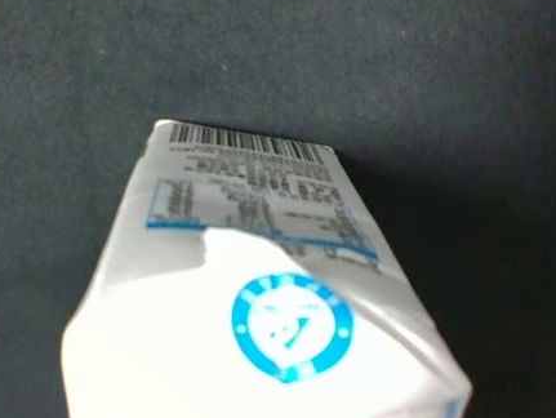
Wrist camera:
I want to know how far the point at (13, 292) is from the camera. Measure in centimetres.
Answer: Looks like 18.5 centimetres.
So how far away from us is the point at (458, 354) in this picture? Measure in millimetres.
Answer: Its depth is about 197 millimetres.
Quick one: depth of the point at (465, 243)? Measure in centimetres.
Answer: I'd say 18.9 centimetres.
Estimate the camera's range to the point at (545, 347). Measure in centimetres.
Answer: Its depth is about 19.8 centimetres.
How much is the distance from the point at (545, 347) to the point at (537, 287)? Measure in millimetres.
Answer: Roughly 17 millimetres.
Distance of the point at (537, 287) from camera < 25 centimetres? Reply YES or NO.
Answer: YES
